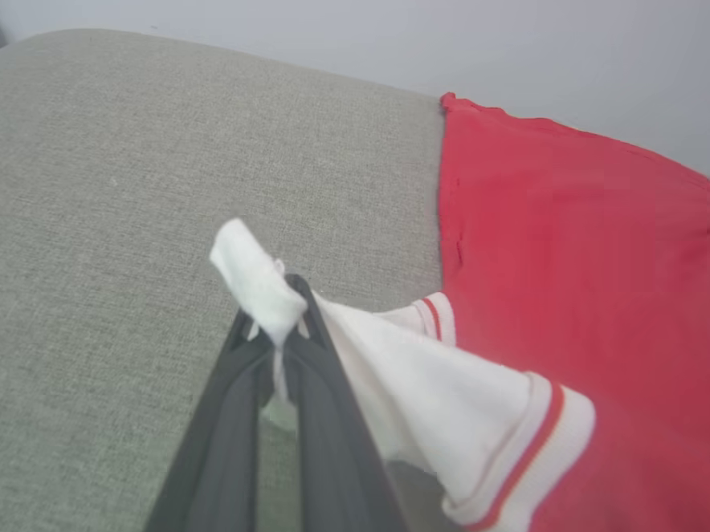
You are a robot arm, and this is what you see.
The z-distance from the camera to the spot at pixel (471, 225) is 23.6 cm.
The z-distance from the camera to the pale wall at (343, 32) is 53.0 cm.
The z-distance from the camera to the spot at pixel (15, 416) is 11.7 cm.
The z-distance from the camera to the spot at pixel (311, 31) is 53.1 cm.
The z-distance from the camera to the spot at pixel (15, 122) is 20.9 cm.
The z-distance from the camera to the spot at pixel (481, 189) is 26.7 cm.
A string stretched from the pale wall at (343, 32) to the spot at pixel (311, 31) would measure 4.5 cm.
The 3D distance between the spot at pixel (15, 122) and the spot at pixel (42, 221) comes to 10.1 cm.
